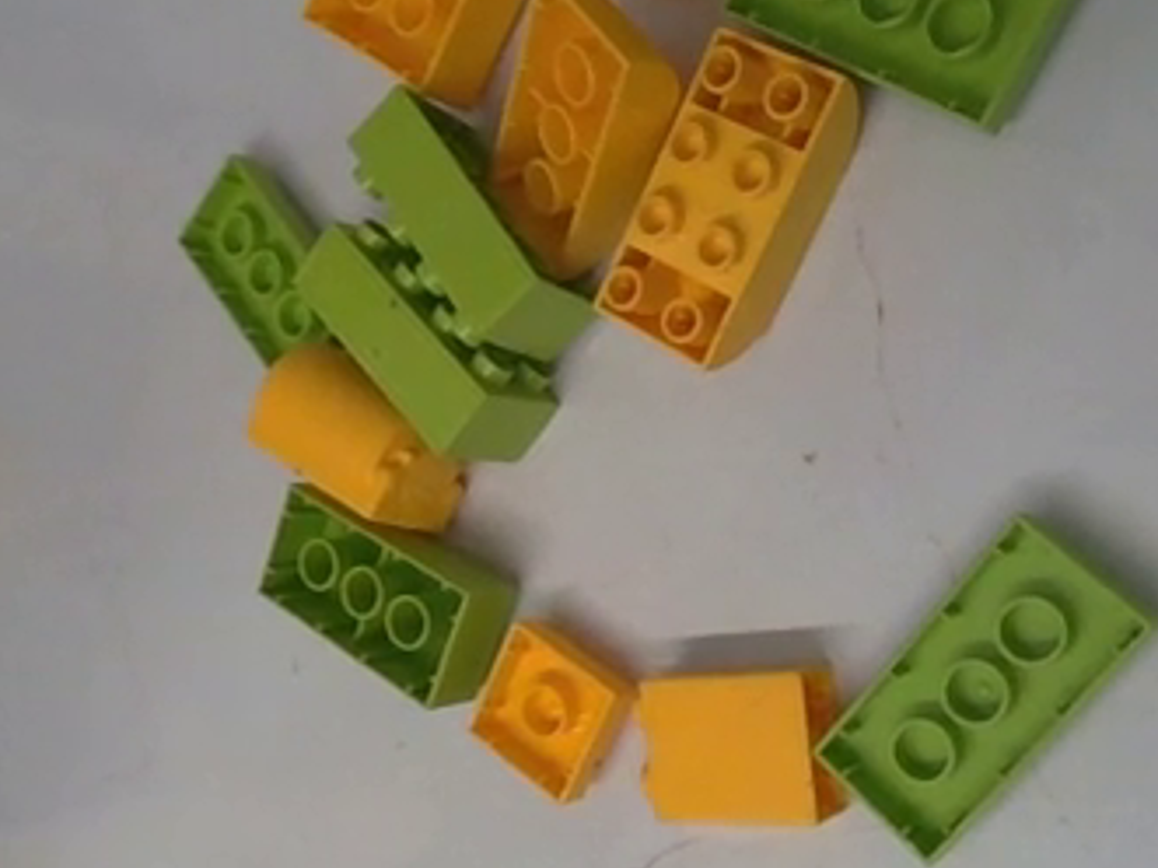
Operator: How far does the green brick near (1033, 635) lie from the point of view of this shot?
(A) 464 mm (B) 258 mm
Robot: B
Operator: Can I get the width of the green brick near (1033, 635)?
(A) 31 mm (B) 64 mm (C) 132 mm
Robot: A
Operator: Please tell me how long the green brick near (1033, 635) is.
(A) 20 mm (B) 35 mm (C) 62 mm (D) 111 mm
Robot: C
